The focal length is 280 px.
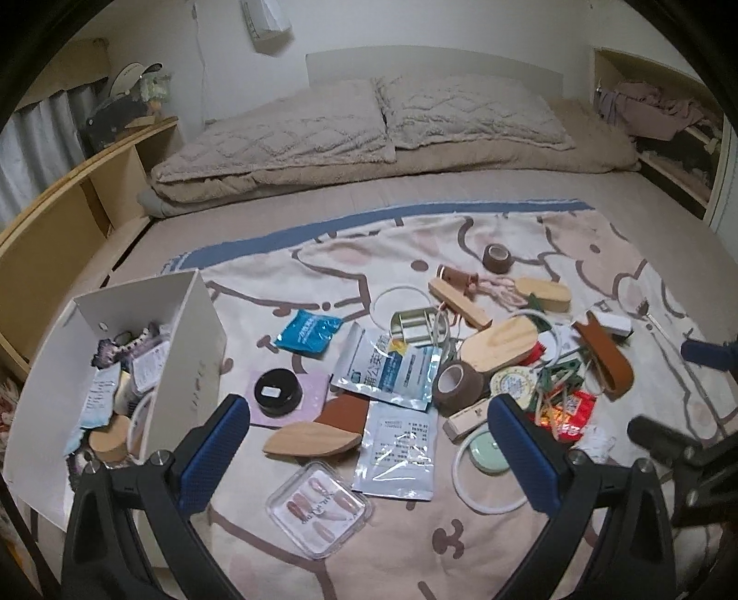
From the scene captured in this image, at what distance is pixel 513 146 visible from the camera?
1.604 ft

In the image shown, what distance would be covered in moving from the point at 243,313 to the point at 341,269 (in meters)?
0.14

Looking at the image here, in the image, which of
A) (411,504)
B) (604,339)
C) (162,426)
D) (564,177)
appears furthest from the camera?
(564,177)

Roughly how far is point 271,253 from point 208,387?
22.1 cm

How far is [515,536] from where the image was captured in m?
0.15

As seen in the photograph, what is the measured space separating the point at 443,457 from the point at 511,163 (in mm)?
603

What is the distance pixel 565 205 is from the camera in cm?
43.6

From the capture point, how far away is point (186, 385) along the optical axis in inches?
7.78

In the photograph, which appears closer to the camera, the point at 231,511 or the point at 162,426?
the point at 162,426

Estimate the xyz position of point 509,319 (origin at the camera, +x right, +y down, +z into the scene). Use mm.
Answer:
(149, 5, 268)

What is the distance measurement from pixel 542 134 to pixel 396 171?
36.7 centimetres

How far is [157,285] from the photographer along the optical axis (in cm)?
23.3

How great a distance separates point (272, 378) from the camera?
25.3cm

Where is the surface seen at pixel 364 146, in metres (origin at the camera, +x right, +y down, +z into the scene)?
(-0.005, -0.392, 0.574)

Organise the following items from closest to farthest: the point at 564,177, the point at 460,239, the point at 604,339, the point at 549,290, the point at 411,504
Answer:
1. the point at 411,504
2. the point at 604,339
3. the point at 549,290
4. the point at 460,239
5. the point at 564,177

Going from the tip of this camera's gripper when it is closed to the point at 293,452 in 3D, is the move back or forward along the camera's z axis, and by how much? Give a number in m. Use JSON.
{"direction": "forward", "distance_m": 0.073}

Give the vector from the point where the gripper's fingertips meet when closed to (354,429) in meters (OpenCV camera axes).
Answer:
(-0.010, 0.058, 0.087)

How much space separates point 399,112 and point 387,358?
24.11 inches

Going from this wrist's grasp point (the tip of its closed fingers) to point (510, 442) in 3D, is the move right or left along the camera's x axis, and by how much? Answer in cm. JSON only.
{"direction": "right", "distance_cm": 5.1}

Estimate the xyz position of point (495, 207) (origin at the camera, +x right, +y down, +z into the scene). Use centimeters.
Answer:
(22.0, -18.3, 42.2)

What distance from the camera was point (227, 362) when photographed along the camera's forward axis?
281mm

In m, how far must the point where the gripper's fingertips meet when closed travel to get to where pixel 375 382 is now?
0.12

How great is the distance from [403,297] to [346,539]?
0.823ft

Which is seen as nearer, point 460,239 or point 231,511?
point 231,511

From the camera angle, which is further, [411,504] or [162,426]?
[411,504]

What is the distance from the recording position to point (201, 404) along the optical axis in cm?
21.8

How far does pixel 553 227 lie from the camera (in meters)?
0.38
